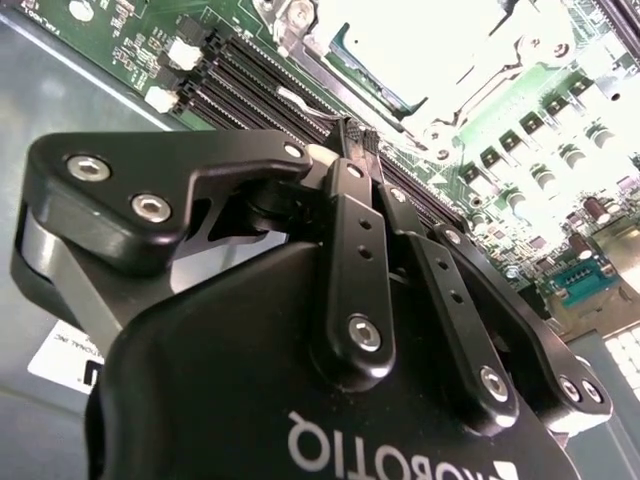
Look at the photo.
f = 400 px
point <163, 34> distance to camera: 15.0cm
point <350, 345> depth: 6.8cm
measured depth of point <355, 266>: 8.6cm
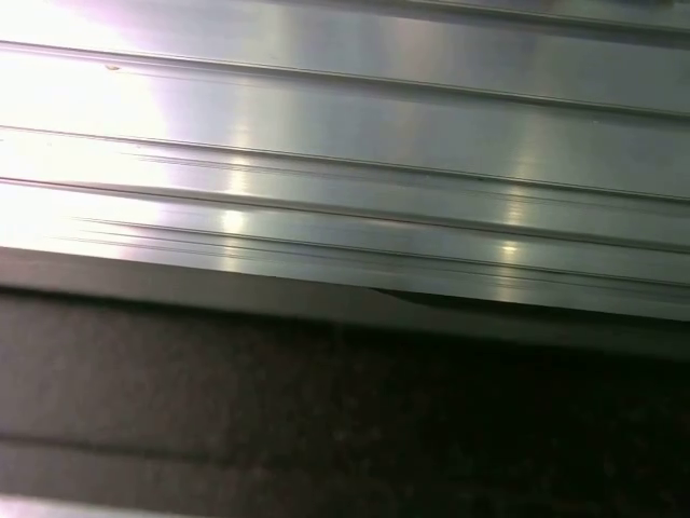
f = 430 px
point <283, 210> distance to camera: 21.8cm
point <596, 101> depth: 19.9cm
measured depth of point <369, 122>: 20.4cm
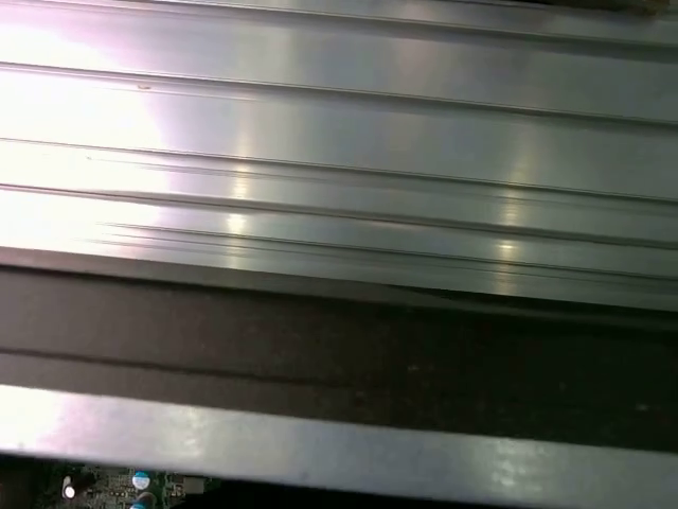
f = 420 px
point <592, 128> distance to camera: 21.7cm
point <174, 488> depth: 18.7cm
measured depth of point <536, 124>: 21.8cm
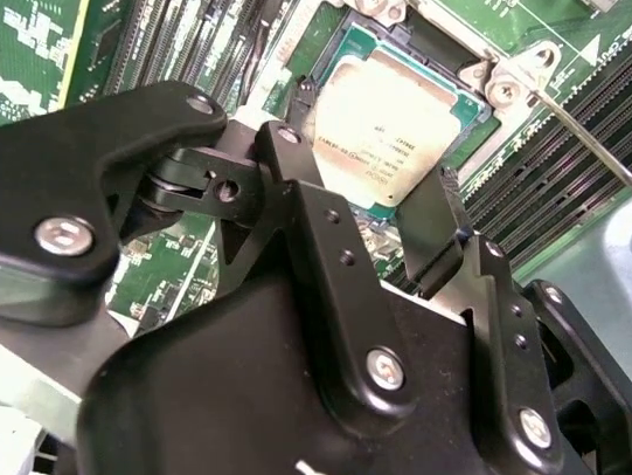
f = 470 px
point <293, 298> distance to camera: 7.9cm
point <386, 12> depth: 12.0cm
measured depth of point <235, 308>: 7.2cm
